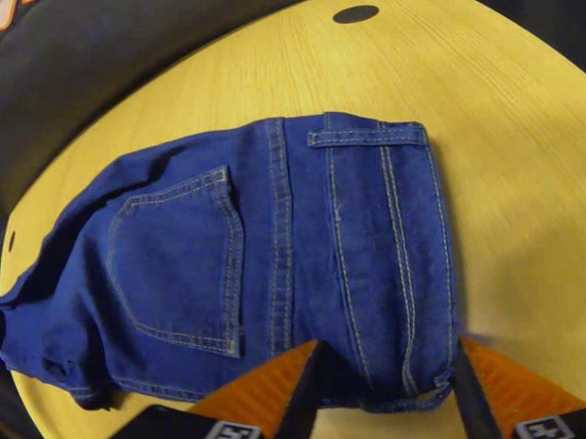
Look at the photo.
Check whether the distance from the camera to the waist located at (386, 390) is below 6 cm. nope
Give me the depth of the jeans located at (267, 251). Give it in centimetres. The jeans located at (267, 251) appears at a camera distance of 15.7 cm.
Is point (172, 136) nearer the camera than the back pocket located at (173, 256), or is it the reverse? In this photo, of point (172, 136) and the back pocket located at (173, 256), the one closer to the camera is the back pocket located at (173, 256).
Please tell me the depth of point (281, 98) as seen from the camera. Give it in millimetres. Point (281, 98) appears at a camera distance of 278 mm.
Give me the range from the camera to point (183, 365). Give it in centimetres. The distance from the camera to point (183, 365) is 15.3 cm.
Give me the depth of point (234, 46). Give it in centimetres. The depth of point (234, 46) is 38.5 cm.
